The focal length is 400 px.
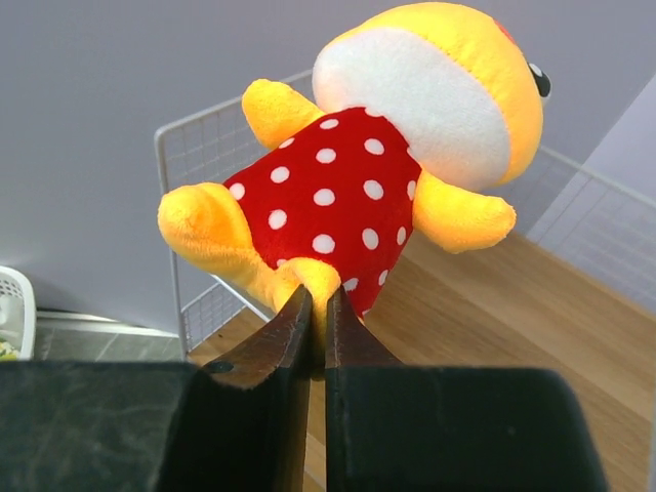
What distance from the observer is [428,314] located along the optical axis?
9.68 inches

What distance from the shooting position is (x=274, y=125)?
17.7 centimetres

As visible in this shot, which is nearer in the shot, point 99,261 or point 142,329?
point 99,261

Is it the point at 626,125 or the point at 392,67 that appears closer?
the point at 392,67

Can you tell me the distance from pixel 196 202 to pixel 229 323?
0.911 ft

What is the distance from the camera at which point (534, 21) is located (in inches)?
12.68

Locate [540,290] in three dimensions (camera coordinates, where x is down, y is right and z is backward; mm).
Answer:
(33, 143, -280)

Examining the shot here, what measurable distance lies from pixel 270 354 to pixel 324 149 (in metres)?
0.093

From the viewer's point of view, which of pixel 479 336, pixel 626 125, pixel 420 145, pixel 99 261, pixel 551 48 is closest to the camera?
pixel 420 145

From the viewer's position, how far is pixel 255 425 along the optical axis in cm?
5.0

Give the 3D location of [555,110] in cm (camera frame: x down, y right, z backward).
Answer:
(-12.6, 20.6, -37.5)

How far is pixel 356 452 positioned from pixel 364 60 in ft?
0.531

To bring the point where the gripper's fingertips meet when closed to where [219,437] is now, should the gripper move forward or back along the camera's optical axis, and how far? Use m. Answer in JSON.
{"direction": "back", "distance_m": 0.111}

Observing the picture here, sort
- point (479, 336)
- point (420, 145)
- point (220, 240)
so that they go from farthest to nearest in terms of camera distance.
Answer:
point (479, 336), point (420, 145), point (220, 240)

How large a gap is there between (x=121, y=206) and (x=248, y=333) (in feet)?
0.710

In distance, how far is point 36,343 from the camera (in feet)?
1.925

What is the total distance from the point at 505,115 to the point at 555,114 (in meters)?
0.274

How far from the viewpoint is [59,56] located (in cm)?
33.5

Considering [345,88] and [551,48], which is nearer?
[345,88]

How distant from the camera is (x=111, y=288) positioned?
1.894 feet

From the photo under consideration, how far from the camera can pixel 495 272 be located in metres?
0.282

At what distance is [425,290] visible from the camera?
0.846 feet

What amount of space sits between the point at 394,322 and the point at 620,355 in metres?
0.151

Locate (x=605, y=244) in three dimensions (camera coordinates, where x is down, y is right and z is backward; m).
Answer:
(0.001, 0.248, -0.367)

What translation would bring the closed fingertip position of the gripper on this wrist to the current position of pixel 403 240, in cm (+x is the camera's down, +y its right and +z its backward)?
(-2.0, 3.3, -1.5)

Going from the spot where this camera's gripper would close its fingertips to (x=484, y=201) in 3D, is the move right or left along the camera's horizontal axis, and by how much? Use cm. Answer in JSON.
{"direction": "right", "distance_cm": 6.4}

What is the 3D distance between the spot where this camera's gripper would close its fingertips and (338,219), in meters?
0.029
